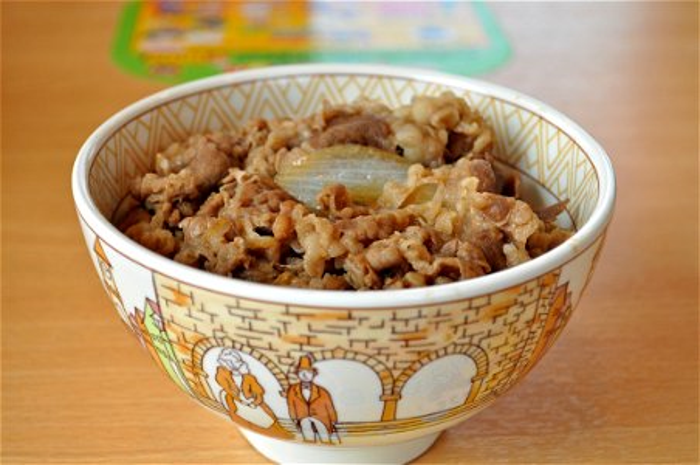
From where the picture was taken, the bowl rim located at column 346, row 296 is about 311 mm away.
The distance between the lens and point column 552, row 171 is 410 mm.
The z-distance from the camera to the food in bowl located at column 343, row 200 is 375 mm.
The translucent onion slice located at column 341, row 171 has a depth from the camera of 391 mm.
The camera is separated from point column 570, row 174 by 397 mm.
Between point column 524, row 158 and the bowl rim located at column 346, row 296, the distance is 132 mm.
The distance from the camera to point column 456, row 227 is 365 mm.
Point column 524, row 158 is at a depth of 423 mm.
